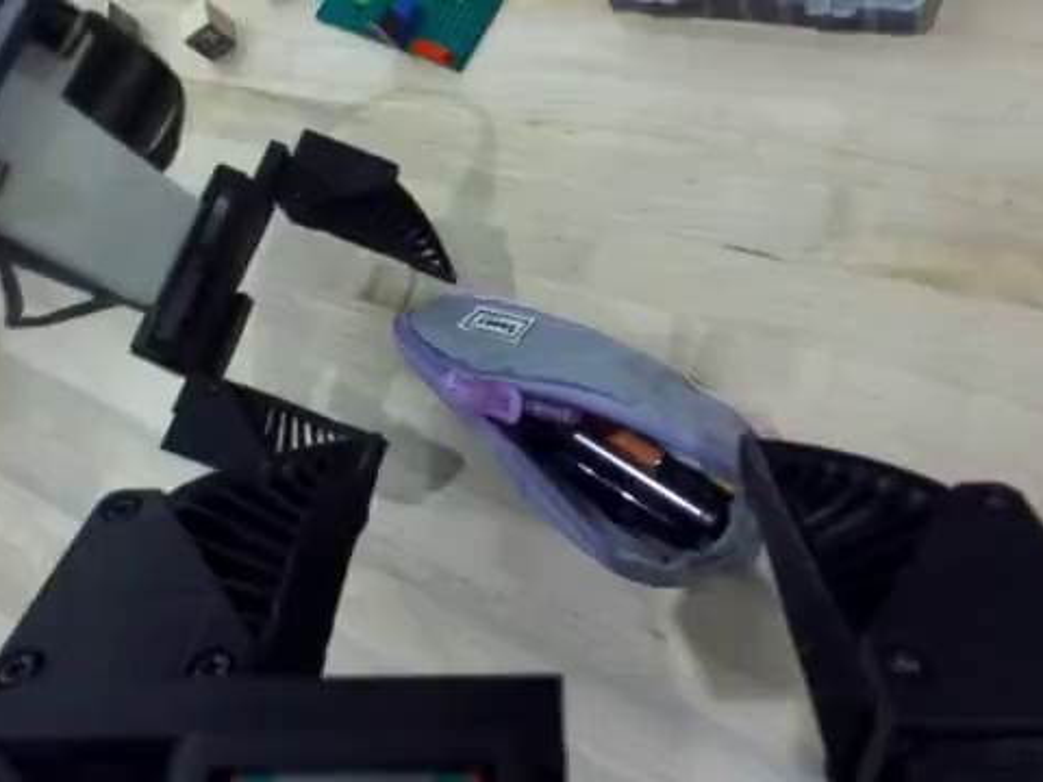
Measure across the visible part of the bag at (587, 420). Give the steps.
Real size ≈ 8.8 cm
Edges: (529, 504), (636, 351)
Size in pixels = √((636 − 529)² + (504 − 351)²) = 187 px
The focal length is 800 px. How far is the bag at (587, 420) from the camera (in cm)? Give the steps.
Depth = focal length × real size ÷ size in pixels = 800 × 8.8 ÷ 187 = 37.6 cm
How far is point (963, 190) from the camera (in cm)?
40.0
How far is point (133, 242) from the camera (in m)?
0.351
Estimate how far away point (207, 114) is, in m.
0.660
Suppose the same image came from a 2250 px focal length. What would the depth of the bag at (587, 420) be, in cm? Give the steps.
Depth = focal length × real size ÷ size in pixels = 2250 × 8.8 ÷ 187 = 105.9 cm
